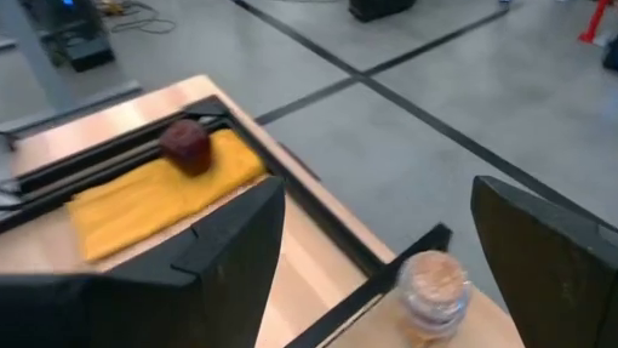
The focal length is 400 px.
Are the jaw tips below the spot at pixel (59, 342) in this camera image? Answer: no
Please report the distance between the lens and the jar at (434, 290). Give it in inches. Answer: 8.3 inches
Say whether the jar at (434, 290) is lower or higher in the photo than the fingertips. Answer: lower
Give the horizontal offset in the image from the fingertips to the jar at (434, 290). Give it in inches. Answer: 1.5 inches to the right
